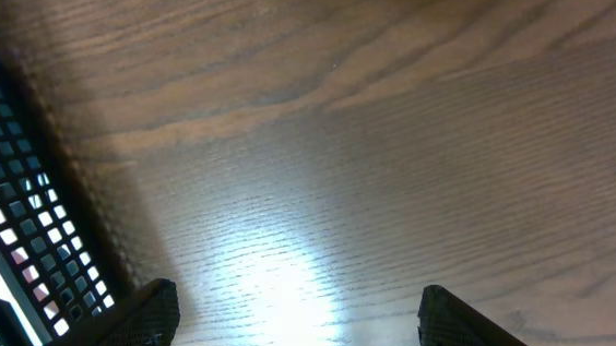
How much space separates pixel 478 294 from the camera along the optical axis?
0.267 metres

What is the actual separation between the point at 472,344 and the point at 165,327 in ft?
0.230

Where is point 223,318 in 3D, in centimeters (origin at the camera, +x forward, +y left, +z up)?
(27.7, 6.8, -11.6)

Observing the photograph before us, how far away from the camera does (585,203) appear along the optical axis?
0.249 m

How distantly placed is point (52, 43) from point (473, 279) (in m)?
0.341

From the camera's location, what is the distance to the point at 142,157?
25.0 centimetres

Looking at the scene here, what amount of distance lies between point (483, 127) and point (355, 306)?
0.521ft

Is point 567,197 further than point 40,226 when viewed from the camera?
Yes

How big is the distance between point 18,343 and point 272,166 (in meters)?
0.257

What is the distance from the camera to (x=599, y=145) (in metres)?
0.240

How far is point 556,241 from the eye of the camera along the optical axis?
0.256 metres

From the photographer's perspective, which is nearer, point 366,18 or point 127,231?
point 366,18

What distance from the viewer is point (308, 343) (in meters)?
0.280

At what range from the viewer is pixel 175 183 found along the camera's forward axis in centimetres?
25.4

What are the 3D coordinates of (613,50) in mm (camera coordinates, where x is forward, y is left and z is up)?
(227, -190, 76)

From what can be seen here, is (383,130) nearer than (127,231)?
Yes

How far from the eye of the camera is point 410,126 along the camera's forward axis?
0.241 meters

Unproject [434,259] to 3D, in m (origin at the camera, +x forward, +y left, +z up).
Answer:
(0.261, -0.092, -0.063)

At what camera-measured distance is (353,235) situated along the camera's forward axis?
0.849 feet

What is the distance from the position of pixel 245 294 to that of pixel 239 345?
0.157ft

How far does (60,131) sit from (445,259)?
0.962ft
